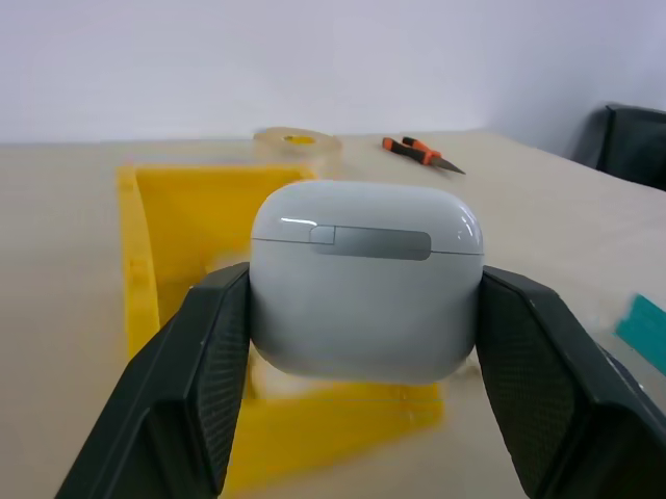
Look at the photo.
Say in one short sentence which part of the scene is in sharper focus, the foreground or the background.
The held object and gripper in the foreground are sharper than the blurred background.

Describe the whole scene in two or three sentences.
A glossy white case with rounded edges is held between two black gripper fingers above a pale tabletop. Behind it is an open yellow container, with a roll of tape and a pair of pliers with orange and black handles further back. A teal object and a dark object are partly visible at the right edge, and a plain pale wall is in the background.

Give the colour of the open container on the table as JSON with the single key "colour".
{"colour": "yellow"}

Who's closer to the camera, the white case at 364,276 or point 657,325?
The white case at 364,276 is nearer.

